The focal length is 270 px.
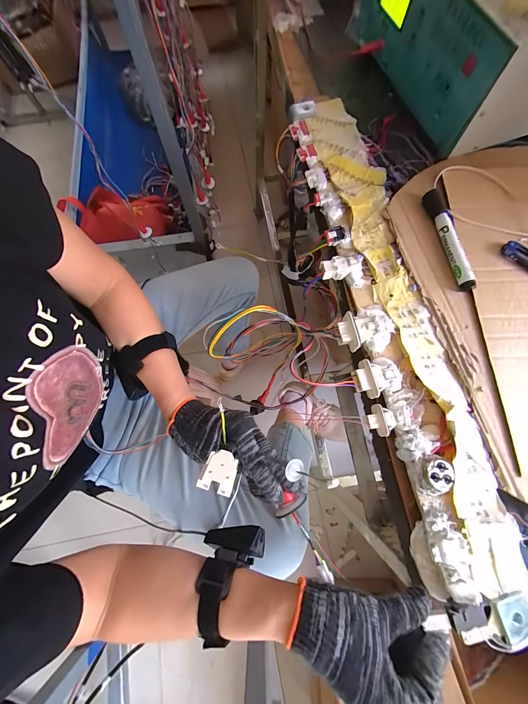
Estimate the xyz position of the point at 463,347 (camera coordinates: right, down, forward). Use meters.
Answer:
(0.227, -0.005, 0.302)

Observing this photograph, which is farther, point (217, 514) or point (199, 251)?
point (199, 251)

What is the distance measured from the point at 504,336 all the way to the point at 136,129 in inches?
64.79

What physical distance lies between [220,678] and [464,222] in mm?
1417

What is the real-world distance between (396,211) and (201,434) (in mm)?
373

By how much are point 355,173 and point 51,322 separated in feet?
1.366

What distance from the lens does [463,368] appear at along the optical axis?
29.4 cm

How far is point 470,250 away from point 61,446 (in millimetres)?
504

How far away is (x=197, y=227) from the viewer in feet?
2.622

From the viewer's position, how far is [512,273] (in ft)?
1.070

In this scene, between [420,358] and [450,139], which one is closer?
[420,358]

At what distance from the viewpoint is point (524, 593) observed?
24.4cm

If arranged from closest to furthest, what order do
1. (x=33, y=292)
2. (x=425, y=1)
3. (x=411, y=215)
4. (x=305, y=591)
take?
1. (x=33, y=292)
2. (x=305, y=591)
3. (x=411, y=215)
4. (x=425, y=1)

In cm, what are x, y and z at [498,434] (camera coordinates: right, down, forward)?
(24.6, 8.7, 27.8)

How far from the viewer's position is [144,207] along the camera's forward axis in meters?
0.951

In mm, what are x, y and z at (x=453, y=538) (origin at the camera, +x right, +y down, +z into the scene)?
(176, 174, 247)

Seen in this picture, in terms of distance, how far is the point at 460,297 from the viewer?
319 mm

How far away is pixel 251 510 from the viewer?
0.411 metres

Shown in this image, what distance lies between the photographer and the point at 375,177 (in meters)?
0.369

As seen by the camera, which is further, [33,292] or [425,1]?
[425,1]

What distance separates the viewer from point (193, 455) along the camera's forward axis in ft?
0.957

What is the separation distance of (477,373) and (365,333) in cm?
13.1

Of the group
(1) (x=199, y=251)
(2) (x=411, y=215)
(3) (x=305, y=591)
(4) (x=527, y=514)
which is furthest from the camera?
(1) (x=199, y=251)
